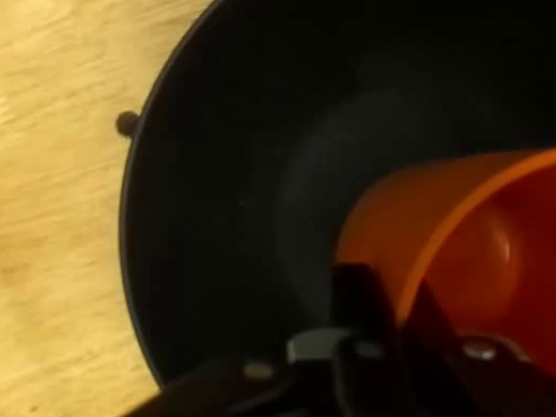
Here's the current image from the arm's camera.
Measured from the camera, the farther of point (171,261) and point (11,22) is point (11,22).
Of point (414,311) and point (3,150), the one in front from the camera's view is point (414,311).
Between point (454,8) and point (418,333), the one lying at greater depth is point (454,8).
